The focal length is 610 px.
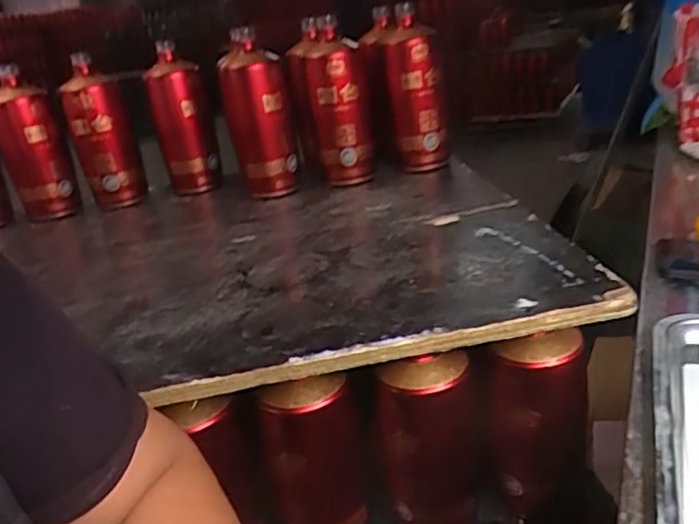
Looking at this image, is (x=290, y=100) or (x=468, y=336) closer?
(x=468, y=336)

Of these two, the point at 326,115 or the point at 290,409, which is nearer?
the point at 290,409

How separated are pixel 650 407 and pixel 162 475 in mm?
327

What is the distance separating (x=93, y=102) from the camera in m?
0.859

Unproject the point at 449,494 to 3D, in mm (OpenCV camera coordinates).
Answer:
(88, 205, 533)

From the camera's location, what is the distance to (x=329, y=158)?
0.824m

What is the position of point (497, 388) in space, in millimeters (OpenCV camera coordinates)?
(118, 101, 482)

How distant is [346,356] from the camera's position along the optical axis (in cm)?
41.5

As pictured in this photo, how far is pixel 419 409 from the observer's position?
0.509 meters

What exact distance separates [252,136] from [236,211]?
124mm

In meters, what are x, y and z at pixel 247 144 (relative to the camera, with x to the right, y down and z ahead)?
(-0.137, -0.158, 0.811)

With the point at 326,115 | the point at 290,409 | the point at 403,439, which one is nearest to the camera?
the point at 290,409

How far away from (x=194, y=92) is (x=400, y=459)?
630mm

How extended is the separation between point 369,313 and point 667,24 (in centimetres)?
86.9

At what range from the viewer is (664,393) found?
1.398 feet

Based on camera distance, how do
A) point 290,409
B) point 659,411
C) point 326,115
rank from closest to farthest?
point 659,411, point 290,409, point 326,115

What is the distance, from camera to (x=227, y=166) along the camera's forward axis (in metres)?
0.905

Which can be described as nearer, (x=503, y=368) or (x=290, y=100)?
(x=503, y=368)

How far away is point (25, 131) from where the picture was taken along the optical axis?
0.866m

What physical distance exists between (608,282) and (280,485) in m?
0.303

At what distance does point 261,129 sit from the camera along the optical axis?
803mm

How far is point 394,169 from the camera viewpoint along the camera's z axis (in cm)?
88.0

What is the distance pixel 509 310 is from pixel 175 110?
0.630 m
